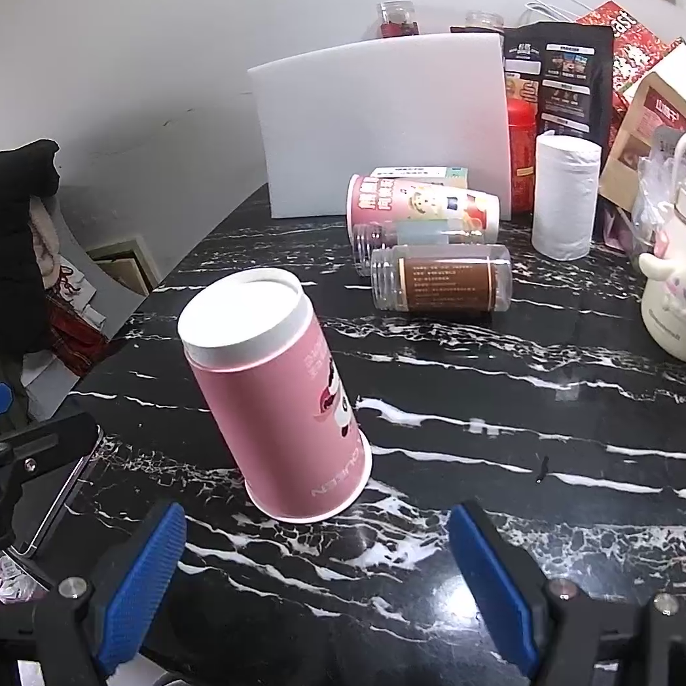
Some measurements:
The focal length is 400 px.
> dist the paper roll near (x=567, y=162) to the pink cup near (x=251, y=333)?
A: 19.3 centimetres B: 10.2 centimetres C: 36.6 centimetres
C
> Does the pink cup near (x=251, y=333) stretch wider than 16 centimetres?
A: No B: Yes
A
> The paper roll and the pink cup near (x=251, y=333): which one is nearer to the camera?
A: the pink cup B: the paper roll
A
